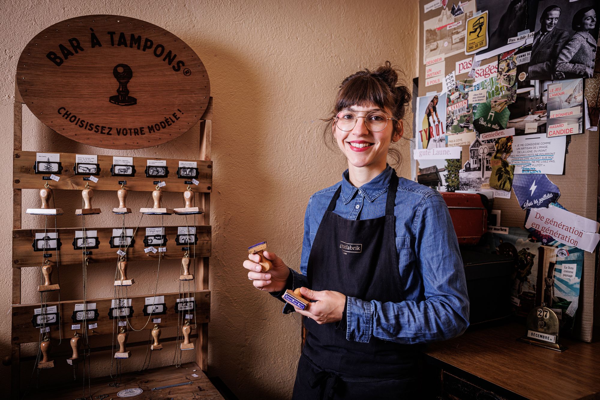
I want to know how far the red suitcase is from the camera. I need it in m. 1.47
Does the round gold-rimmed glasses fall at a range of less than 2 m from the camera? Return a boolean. true
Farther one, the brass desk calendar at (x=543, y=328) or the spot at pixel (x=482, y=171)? spot at pixel (x=482, y=171)
